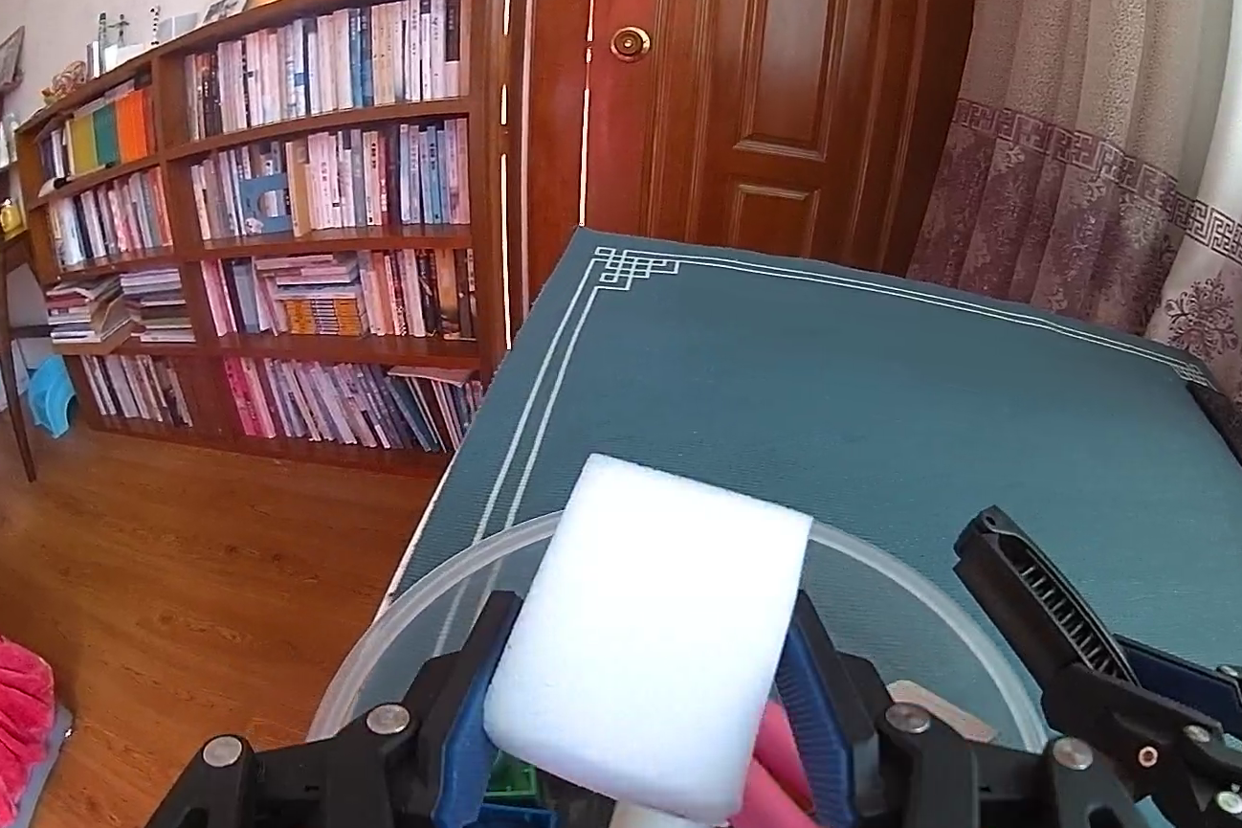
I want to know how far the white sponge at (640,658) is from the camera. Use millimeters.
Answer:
92
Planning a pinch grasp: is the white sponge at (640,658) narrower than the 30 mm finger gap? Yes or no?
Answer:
no
